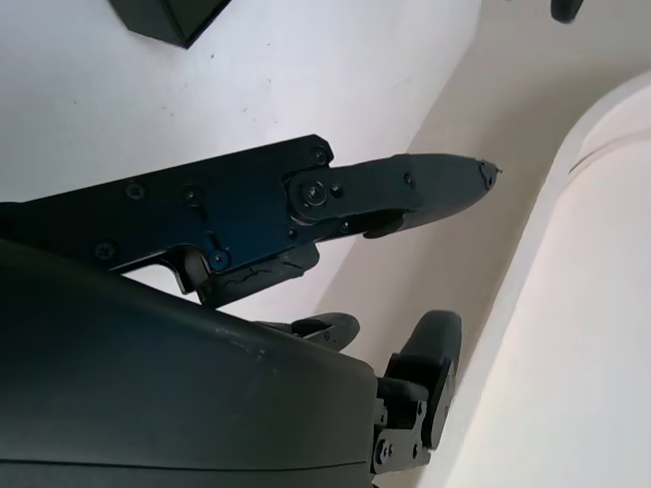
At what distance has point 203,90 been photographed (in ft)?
0.891

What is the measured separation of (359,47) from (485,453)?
593 mm

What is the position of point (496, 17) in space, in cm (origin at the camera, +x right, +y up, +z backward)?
(39.9, 52.9, -101.3)

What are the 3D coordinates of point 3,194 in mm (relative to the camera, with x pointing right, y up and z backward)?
(-139, 21, -196)

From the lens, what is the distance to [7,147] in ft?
0.629

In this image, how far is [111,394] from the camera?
54 mm

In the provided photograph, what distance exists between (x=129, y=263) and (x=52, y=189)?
176 millimetres

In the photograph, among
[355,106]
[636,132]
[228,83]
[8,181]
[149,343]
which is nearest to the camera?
[149,343]

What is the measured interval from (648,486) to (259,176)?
878mm

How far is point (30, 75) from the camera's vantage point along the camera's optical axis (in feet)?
0.629

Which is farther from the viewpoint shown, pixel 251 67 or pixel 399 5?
pixel 399 5

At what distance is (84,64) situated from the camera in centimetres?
21.0

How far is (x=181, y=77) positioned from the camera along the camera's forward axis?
25.4cm

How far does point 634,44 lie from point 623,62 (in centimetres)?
6.2

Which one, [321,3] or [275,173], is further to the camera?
[321,3]

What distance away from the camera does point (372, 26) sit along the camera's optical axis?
1.520 ft

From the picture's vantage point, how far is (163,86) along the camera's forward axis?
248 millimetres
